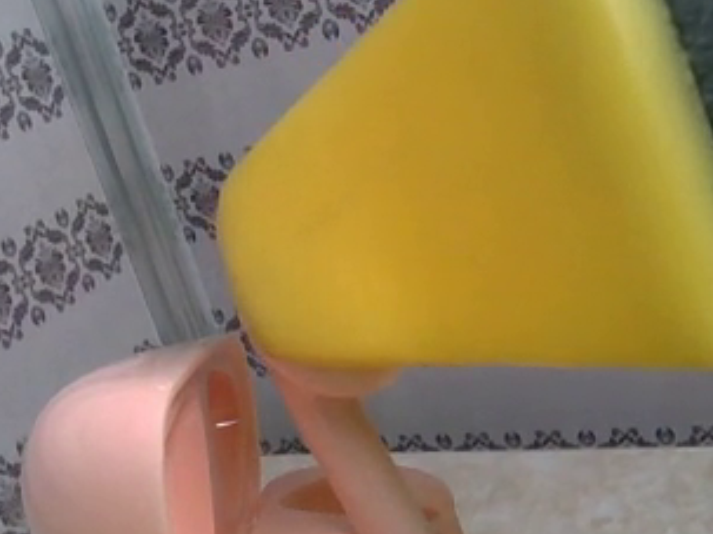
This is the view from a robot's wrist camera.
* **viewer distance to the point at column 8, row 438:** 0.65 m.
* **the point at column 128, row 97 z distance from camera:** 0.75 m.
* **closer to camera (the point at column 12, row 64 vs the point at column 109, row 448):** The point at column 109, row 448.
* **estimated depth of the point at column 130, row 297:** 0.78 m.
